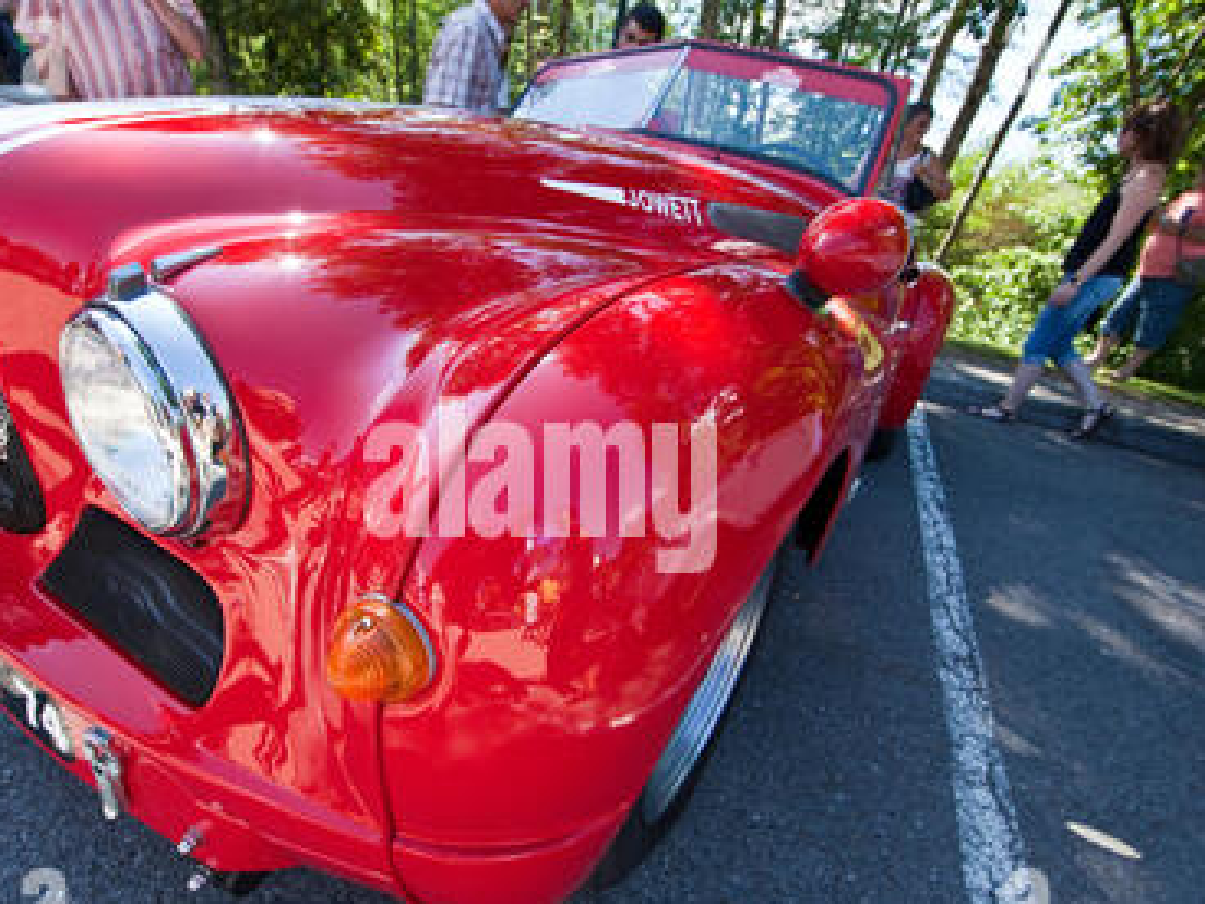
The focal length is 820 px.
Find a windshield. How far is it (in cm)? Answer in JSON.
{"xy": [728, 106], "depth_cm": 246.0}
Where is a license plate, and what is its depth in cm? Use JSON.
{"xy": [14, 692], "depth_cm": 117.6}
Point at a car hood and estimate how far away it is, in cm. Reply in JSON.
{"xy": [309, 257], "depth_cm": 119.5}
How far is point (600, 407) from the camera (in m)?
0.986
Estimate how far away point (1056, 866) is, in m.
1.594
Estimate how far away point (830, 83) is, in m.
2.456
